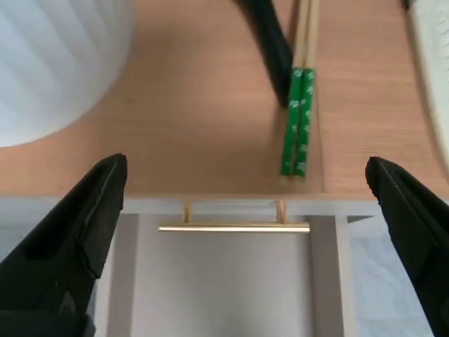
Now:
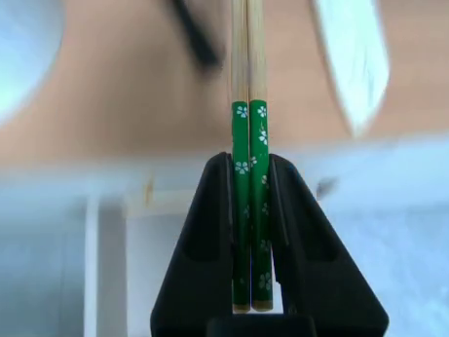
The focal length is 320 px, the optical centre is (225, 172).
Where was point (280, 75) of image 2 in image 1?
[373, 118]
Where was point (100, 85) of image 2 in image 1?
[169, 109]
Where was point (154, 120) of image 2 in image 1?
[230, 157]
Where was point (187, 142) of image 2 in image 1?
[267, 187]
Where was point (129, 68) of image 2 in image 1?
[202, 92]
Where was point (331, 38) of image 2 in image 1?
[433, 82]
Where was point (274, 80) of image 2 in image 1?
[366, 123]
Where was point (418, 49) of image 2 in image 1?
out of view
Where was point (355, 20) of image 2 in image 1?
out of view
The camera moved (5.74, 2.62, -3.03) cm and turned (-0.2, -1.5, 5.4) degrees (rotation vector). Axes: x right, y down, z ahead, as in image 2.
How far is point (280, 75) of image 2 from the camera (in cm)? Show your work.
Same point in image 1: (373, 118)
Lens distortion: small
Corrected for the turn = (373, 118) rotated by (0.2, 1.5, -5.4) degrees = (377, 102)
Shift in x = 377 − 280 = 97 px
Pixels from centre = 377 − 225 = 152 px
Depth = (focal length × move right − pixels from centre × move ahead) ÷ shift = (320 × 5.74 − 152 × (-3.03)) ÷ 97 = (1836.8 − (-460.56)) ÷ 97 = 2297.36 ÷ 97 = 23.7 cm
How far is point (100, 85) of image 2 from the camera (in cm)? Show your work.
Same point in image 1: (169, 109)
Lens distortion: small
Corrected for the turn = (169, 109) rotated by (0.2, 1.5, -5.4) degrees = (172, 113)
Shift in x = 172 − 100 = 72 px
Pixels from centre = 172 − 225 = -53 px
Depth = (focal length × move right − pixels from centre × move ahead) ÷ shift = (320 × 5.74 − (-53) × (-3.03)) ÷ 72 = (1836.8 − 160.59) ÷ 72 = 1676.21 ÷ 72 = 23.3 cm
